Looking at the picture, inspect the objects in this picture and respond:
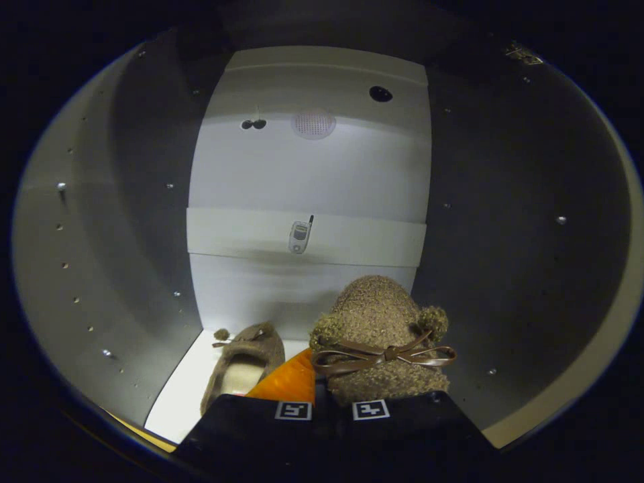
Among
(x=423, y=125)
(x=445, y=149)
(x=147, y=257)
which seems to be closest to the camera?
(x=147, y=257)

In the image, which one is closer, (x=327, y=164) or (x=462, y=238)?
(x=462, y=238)

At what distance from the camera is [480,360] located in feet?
0.443

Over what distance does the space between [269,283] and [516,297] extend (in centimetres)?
28.9

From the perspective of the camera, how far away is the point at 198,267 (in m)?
0.287

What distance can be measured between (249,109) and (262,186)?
0.454ft

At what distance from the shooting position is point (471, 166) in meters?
0.182

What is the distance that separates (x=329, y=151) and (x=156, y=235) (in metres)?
0.246

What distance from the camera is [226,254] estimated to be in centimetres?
28.3

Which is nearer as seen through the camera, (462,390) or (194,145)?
(462,390)

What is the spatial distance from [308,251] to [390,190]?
0.143m

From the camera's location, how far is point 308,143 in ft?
0.863

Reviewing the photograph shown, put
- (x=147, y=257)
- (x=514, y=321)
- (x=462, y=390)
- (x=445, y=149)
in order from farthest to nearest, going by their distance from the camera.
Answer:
1. (x=445, y=149)
2. (x=147, y=257)
3. (x=462, y=390)
4. (x=514, y=321)

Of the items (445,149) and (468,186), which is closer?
(468,186)

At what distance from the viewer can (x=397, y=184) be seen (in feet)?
0.909

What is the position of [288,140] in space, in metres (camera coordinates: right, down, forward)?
(-0.046, -0.153, 0.261)

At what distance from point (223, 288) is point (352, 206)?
0.750 feet

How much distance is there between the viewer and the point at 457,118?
193 millimetres

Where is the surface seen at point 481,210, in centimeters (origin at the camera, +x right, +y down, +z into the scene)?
(15.5, -3.6, 17.2)

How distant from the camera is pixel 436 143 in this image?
0.829ft

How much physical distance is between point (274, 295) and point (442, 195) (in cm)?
27.7

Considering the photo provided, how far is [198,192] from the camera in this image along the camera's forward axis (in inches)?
10.41

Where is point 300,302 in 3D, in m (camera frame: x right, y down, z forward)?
(-0.031, 0.099, 0.304)
